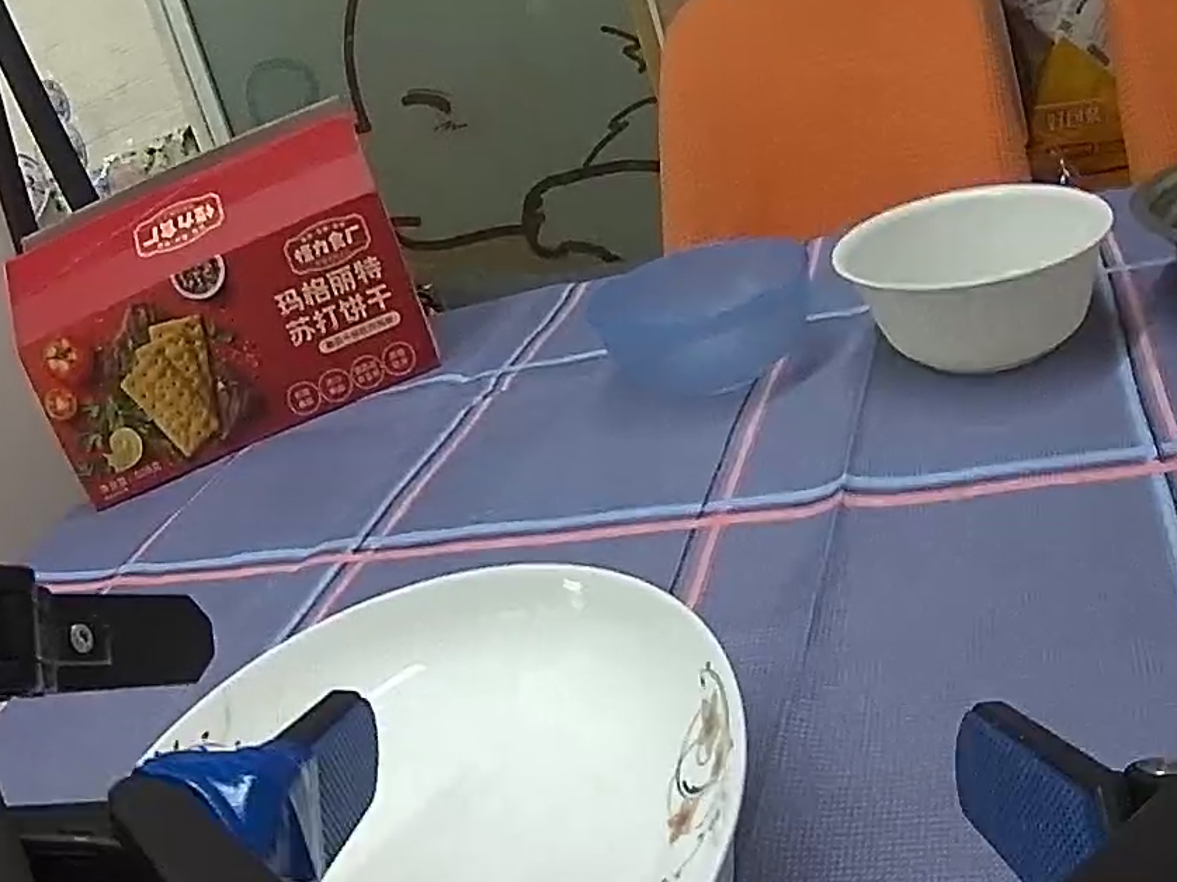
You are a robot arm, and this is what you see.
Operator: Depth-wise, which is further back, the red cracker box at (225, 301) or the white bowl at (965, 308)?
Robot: the red cracker box
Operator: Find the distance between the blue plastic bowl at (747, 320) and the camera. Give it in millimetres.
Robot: 416 mm
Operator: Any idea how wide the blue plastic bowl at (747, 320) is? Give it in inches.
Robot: 3.4 in
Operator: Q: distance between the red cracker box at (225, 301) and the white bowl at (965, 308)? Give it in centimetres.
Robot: 38.5 cm
